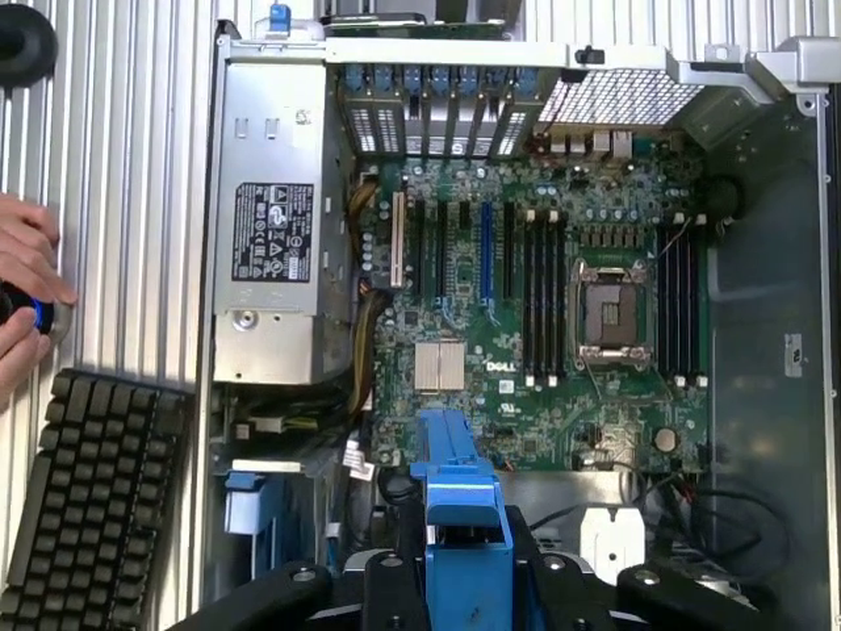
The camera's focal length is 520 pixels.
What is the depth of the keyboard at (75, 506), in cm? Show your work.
True size: about 12.1 cm
Endpoints: (28, 495), (159, 526)
Apparent size = sqrt((159 - 28)^2 + (526 - 495)^2) = 135 px
Distance = focal length * true size / apparent size = 520 * 12.1 / 135 = 46.6 cm
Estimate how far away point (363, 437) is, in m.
0.42
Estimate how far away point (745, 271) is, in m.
0.43
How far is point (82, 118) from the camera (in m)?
0.51
